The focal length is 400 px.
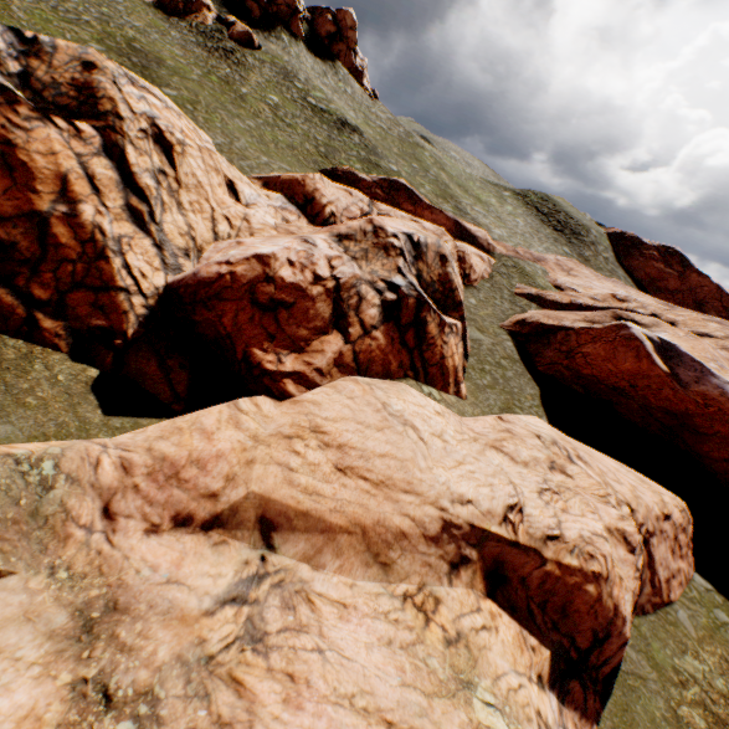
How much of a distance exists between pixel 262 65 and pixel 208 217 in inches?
1540

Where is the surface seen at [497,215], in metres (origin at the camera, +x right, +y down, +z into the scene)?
(17.42, -19.57, 52.02)

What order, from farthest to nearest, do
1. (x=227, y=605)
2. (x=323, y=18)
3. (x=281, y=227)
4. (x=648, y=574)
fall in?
(x=323, y=18), (x=281, y=227), (x=648, y=574), (x=227, y=605)

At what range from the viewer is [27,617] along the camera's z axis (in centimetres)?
776

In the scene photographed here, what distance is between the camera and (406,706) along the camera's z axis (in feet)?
24.9

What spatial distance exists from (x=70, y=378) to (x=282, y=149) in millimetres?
30490

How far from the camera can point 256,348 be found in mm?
14514

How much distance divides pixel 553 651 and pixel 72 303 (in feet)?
58.6

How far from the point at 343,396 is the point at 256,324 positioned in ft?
13.7

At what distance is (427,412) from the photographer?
15780 millimetres

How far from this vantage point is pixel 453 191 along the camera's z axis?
163ft

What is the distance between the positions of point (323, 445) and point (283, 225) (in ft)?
48.5

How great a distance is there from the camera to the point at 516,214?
184 ft

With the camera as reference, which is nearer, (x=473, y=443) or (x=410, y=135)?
(x=473, y=443)

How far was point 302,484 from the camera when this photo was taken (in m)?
11.4

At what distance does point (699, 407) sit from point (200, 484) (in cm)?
2687

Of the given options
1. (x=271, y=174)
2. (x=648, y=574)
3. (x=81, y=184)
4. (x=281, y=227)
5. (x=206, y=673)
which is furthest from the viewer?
(x=271, y=174)

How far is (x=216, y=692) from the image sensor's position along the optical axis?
7.02 meters

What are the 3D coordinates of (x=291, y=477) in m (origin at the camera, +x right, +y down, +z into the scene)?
(-2.10, 3.24, 11.43)

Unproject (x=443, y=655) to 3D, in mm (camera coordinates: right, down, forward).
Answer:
(1828, 6678, 9179)

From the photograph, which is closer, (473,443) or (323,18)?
(473,443)

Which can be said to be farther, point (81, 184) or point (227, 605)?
point (81, 184)

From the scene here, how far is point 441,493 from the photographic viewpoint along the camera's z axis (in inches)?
496
